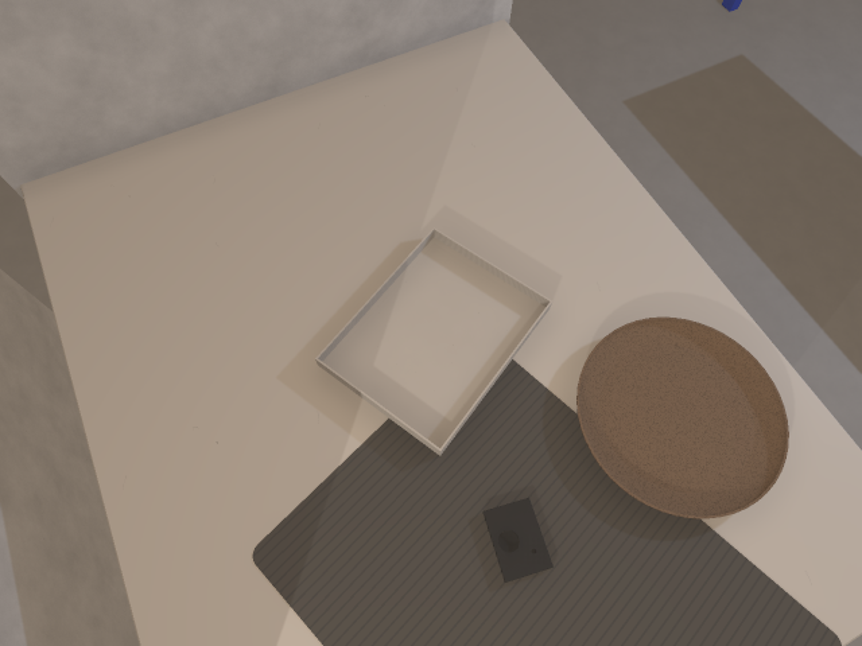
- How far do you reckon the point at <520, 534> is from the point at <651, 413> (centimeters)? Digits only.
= 21.2
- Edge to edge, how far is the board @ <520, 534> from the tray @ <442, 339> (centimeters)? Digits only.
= 7.7
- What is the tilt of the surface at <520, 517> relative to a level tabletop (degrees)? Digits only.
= 0
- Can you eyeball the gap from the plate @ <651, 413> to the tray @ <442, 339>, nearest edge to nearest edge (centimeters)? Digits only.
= 7.3
